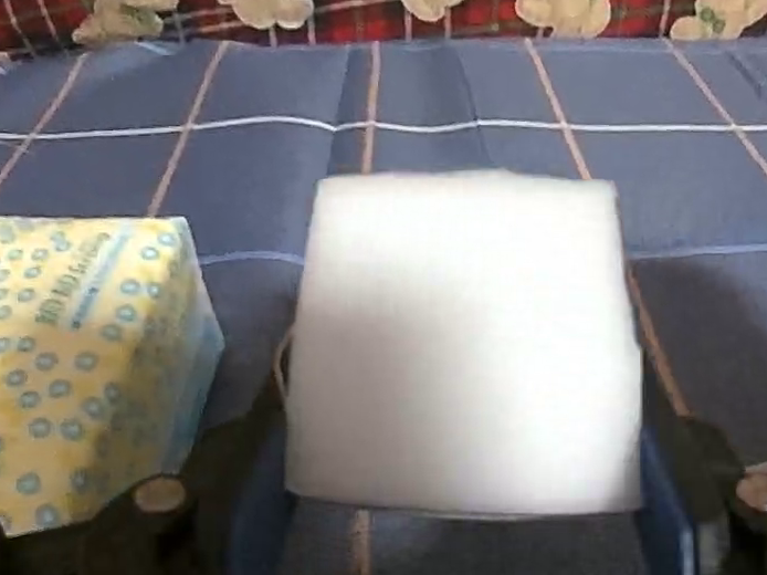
I'd like to know the width of the white foam block. A rough figure will do.
Answer:
6cm or so.
camera to the white foam block distance pls
A rough figure will do.
Answer:
I'd say 10cm.
